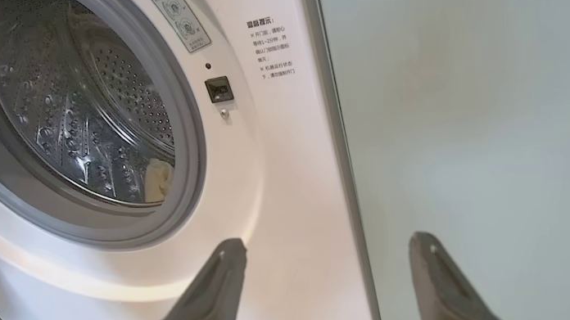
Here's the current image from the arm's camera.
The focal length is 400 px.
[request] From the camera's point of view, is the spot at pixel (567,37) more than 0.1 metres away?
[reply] yes
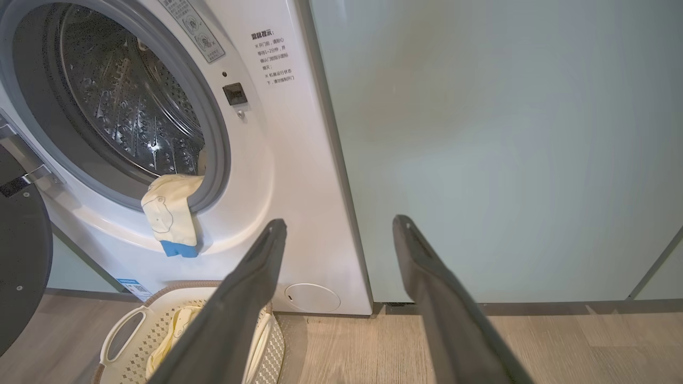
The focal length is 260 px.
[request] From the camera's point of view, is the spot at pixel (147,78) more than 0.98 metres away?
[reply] no
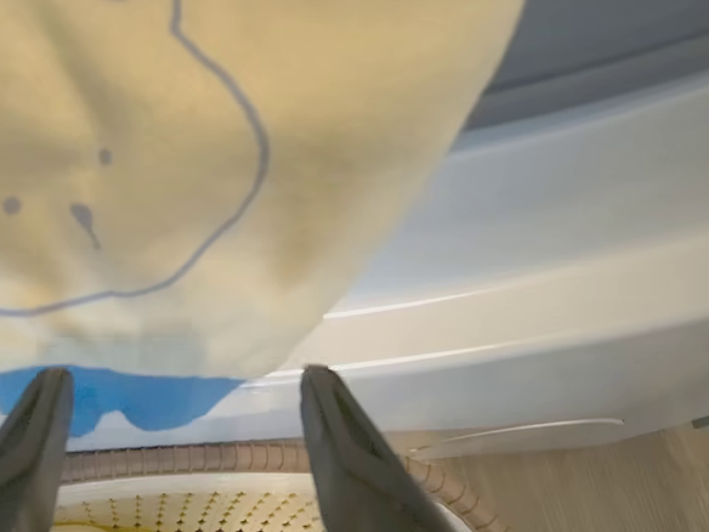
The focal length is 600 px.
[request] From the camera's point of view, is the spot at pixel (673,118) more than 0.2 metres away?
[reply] no
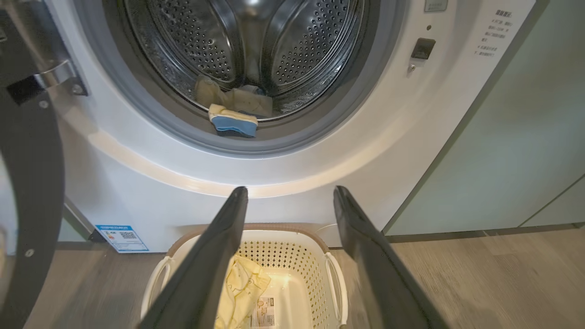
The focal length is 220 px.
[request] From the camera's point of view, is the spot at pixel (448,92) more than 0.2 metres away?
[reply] yes
